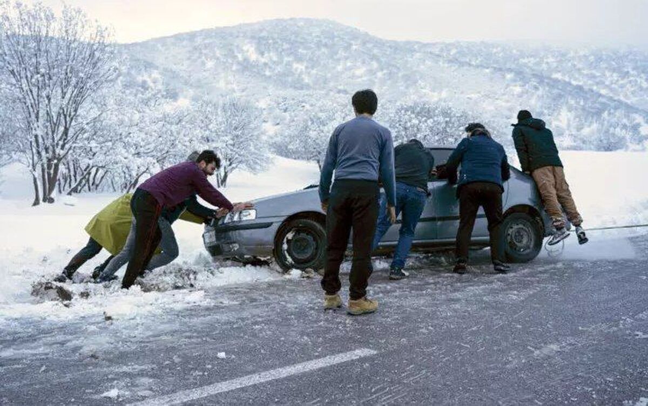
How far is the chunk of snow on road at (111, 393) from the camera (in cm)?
274.0
